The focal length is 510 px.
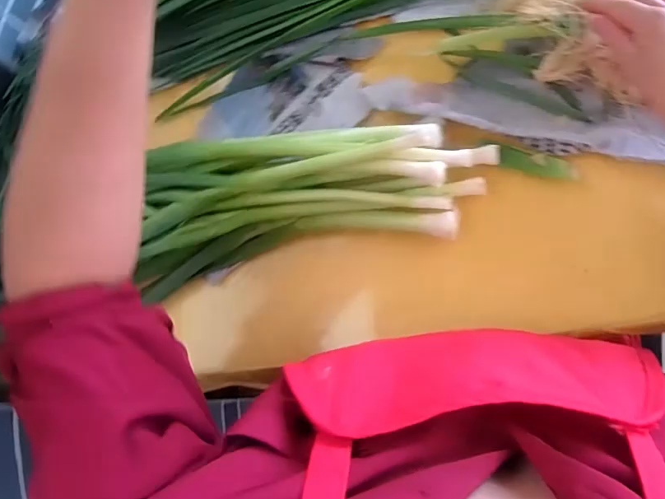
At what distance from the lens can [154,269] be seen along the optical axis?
44.1cm

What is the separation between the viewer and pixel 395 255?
0.416 m

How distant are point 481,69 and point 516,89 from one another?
3.5 centimetres

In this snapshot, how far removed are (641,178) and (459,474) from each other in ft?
0.877

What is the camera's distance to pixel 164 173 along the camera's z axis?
42.4 centimetres

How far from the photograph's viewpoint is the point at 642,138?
1.079 ft

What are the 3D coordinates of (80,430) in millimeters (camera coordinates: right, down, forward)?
(-127, 82, 212)

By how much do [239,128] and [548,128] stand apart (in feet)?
0.921

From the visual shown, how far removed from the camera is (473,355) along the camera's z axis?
268 millimetres

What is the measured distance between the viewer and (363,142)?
0.365 meters

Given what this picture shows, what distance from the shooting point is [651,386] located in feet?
0.773

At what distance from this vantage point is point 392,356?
28.0 centimetres

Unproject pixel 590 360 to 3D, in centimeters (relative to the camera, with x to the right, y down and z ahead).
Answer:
(14.8, 6.4, 26.1)

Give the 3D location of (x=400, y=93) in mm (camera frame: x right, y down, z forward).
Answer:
(51, -128, 398)

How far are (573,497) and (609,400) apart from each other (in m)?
0.065

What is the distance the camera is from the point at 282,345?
0.513 m
